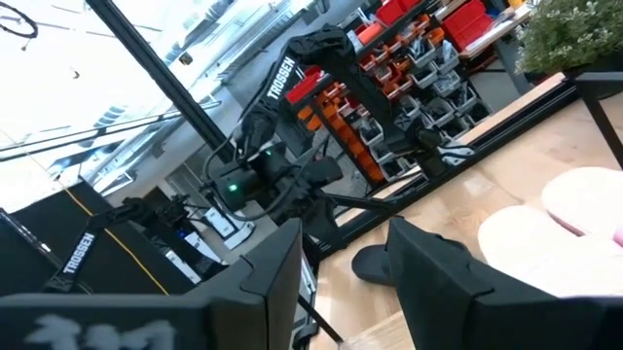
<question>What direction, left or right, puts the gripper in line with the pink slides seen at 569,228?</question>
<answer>Right</answer>
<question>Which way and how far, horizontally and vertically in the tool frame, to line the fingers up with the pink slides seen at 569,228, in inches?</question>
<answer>Right by 9.8 inches / down by 4.1 inches</answer>
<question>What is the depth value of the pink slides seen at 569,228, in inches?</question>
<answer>12.4 inches</answer>
